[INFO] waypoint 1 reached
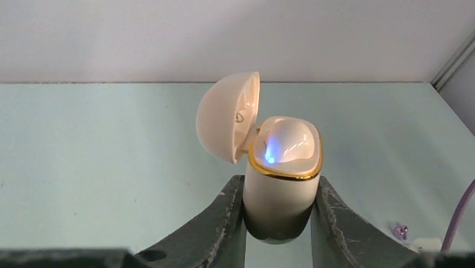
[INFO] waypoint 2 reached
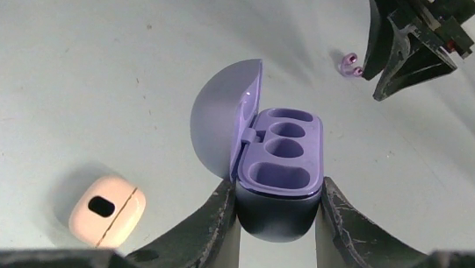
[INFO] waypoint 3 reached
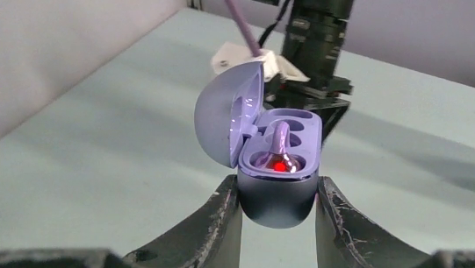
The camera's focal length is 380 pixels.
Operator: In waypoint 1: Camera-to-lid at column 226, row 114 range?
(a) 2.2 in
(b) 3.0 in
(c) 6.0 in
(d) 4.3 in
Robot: d
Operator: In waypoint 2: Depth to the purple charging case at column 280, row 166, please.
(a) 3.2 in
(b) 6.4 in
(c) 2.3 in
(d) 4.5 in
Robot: d
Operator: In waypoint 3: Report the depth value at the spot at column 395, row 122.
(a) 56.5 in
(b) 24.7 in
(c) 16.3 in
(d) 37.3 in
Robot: b
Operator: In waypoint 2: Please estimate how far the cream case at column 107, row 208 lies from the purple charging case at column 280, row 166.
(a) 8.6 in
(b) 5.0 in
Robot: a
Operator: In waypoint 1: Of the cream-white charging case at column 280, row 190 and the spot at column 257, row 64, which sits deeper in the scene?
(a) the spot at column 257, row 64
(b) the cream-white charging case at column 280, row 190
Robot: a
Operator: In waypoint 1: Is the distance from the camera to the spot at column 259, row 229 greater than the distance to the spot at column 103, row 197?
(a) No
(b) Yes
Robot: a
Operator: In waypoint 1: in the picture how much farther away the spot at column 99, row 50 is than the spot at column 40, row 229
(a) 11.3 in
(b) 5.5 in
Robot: b
